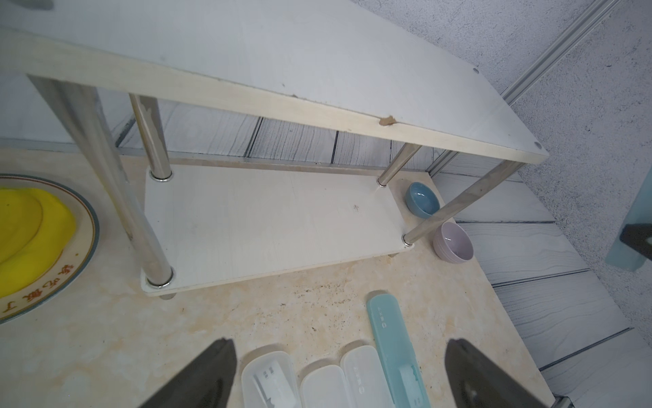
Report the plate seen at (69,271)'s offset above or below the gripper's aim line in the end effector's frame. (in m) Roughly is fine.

0.10m down

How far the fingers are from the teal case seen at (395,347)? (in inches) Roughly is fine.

16in

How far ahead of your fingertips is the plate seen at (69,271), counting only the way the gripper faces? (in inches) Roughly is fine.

7in

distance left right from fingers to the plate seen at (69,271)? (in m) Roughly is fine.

0.34m to the left

